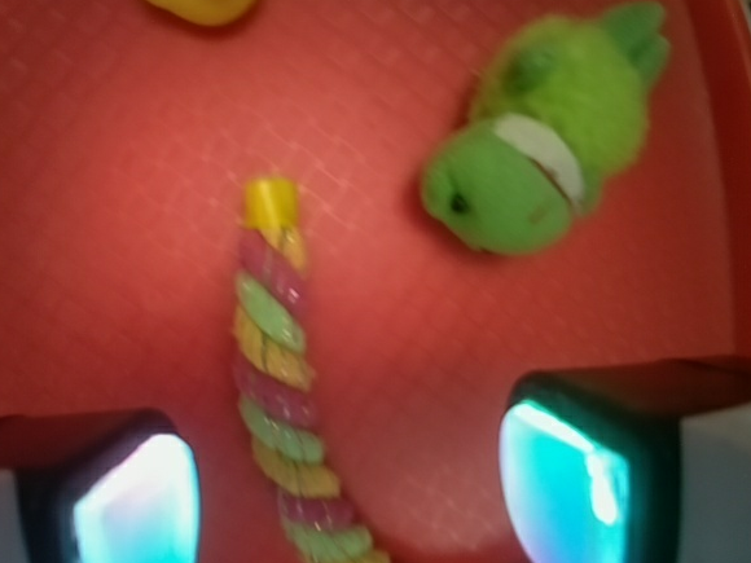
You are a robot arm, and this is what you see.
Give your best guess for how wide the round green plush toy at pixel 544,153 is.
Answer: ~4 cm
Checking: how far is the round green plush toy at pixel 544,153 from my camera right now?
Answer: ~9 cm
